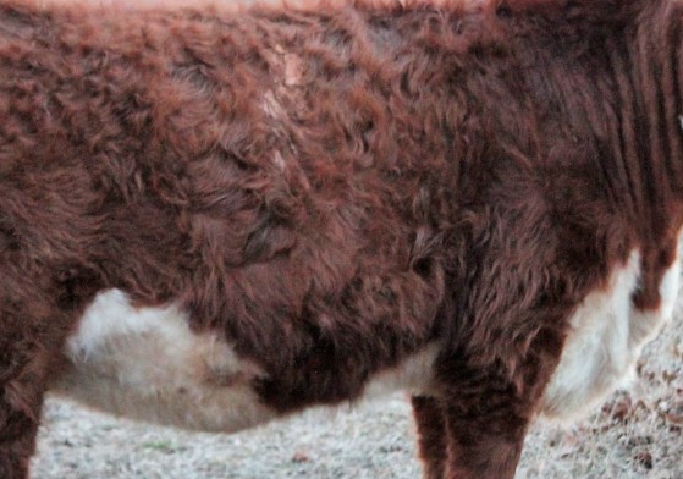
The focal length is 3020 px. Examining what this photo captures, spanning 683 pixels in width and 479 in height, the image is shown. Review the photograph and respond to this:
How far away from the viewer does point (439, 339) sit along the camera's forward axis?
976 centimetres

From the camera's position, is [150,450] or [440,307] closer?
[440,307]

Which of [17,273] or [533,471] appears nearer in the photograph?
[17,273]

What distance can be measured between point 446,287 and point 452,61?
76cm

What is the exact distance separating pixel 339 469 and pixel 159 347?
4382mm

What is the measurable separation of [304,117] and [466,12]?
1133 millimetres

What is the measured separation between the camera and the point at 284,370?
930cm

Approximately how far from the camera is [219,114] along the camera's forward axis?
9.08m

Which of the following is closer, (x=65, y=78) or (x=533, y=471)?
(x=65, y=78)

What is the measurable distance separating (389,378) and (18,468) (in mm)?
1349

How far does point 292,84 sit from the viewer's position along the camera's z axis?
9365 millimetres

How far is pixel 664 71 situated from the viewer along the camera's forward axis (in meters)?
10.1

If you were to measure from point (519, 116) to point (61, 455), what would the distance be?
16.1 feet

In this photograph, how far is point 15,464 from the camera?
29.6 feet

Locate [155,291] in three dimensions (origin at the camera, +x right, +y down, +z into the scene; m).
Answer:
(-0.55, 0.15, 8.89)

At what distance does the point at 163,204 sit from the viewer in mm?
8907

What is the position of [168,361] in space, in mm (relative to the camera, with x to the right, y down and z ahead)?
(-522, 366, 9067)

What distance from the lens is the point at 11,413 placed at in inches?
350

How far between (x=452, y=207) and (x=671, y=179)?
3.43 ft

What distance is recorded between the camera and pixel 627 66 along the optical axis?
1025cm

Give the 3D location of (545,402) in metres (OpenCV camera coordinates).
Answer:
(0.68, 0.55, 10.12)
